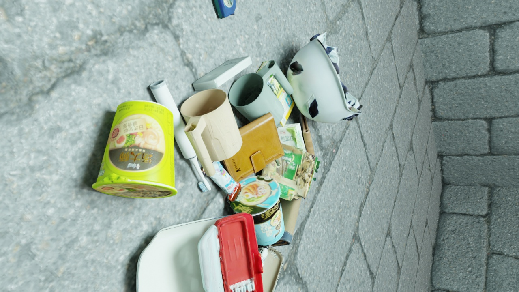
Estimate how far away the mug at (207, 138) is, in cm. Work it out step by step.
Edges: (186, 99), (214, 174)
Real span ≈ 14.0 cm
Apparent span = √((214 - 186)² + (174 - 99)²) = 80 px
Focal length ≈ 370 px
Distance from the camera = focal length × real span / apparent span = 370 × 14.0 / 80 = 64.8 cm
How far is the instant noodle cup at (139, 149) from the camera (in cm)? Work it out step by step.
Edges: (134, 100), (134, 198)
Real span ≈ 13.9 cm
Apparent span = 198 - 100 = 98 px
Distance from the camera = focal length × real span / apparent span = 370 × 13.9 / 98 = 52.5 cm
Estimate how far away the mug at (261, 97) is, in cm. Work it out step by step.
Edges: (248, 73), (282, 126)
Real span ≈ 13.4 cm
Apparent span = √((282 - 248)² + (126 - 73)²) = 63 px
Distance from the camera = focal length × real span / apparent span = 370 × 13.4 / 63 = 78.7 cm
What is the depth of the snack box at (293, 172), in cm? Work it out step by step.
Edges: (300, 149), (280, 197)
Real span ≈ 12.1 cm
Apparent span = √((300 - 280)² + (197 - 149)²) = 52 px
Distance from the camera = focal length × real span / apparent span = 370 × 12.1 / 52 = 86.1 cm
